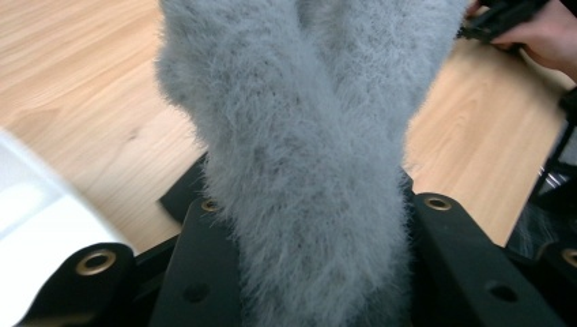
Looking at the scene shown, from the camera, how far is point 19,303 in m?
0.212

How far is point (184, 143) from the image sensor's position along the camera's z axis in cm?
28.1

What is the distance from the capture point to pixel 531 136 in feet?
1.271

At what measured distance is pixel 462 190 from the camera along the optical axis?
0.336m

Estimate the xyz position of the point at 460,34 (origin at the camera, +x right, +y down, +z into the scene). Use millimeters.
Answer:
(222, -167, 379)

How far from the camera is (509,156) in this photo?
368 mm

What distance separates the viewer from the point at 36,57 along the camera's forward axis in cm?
27.5

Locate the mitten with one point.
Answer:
(313, 136)

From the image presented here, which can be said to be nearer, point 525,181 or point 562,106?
point 525,181

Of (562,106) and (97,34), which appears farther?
(562,106)

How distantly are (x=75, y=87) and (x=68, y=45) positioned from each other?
0.160 ft

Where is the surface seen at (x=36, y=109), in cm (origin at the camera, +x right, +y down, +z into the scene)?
(-22.4, -4.8, 26.0)

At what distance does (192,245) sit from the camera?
0.064 m

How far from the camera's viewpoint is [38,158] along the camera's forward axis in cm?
24.8

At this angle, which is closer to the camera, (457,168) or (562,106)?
(457,168)

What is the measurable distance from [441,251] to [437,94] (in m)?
0.369

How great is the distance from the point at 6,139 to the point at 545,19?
57.8 centimetres

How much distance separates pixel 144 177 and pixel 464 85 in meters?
0.405
